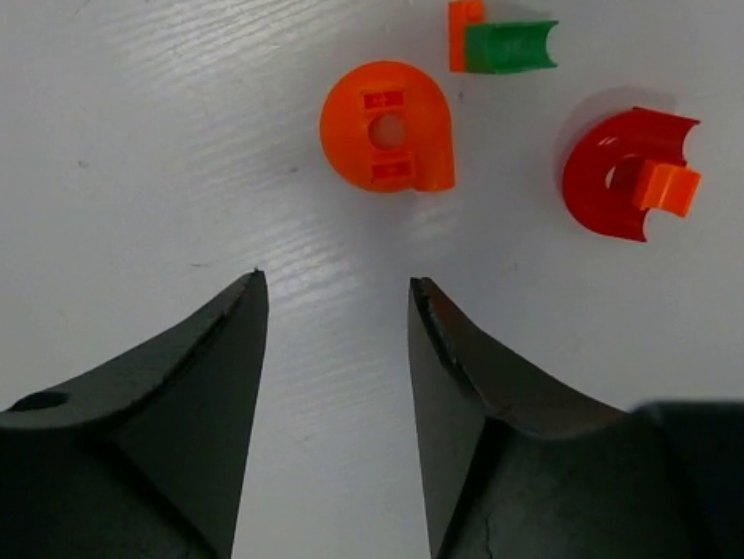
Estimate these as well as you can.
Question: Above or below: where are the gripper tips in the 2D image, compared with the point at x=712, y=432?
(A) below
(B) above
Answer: B

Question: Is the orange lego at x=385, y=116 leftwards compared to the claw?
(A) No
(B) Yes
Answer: A

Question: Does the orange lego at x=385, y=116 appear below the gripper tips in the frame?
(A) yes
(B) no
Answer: B

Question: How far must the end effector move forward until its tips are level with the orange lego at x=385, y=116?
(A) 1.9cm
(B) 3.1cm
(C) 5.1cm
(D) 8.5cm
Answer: D

